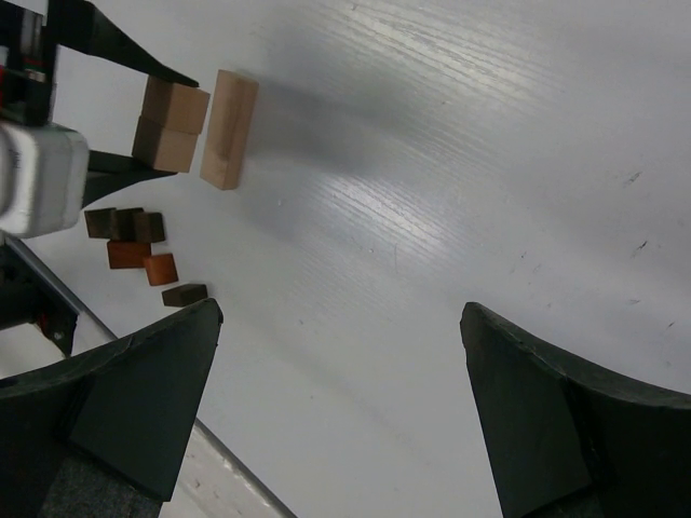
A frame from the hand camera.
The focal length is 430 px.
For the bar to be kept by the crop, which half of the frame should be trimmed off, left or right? right
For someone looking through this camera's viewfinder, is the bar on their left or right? left
